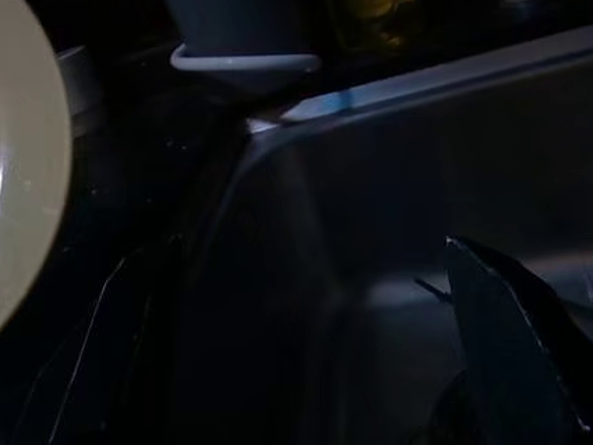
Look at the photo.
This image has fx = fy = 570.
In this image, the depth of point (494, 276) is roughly 9 cm.
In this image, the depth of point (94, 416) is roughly 7 cm.
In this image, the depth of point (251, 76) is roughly 46 cm.
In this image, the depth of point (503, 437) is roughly 9 cm.
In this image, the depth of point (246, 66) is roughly 43 cm.
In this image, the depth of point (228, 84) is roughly 47 cm.
